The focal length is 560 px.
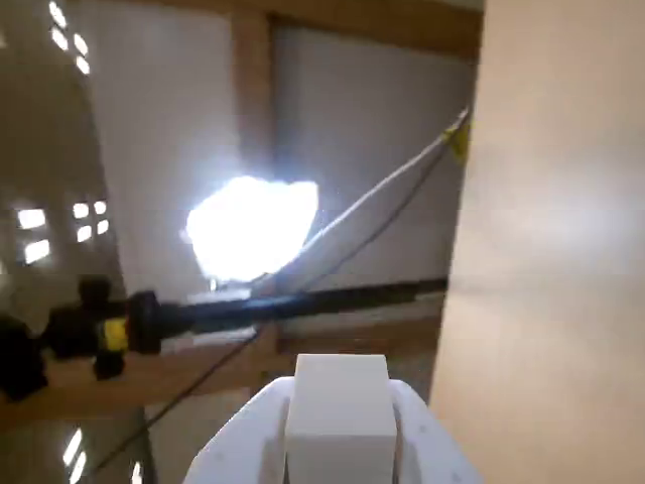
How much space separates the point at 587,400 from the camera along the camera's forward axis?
0.392 meters

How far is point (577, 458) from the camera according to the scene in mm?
400

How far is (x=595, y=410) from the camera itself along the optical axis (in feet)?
1.247

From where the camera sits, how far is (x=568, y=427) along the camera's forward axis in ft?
1.362

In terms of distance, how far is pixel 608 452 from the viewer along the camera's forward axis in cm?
35.9
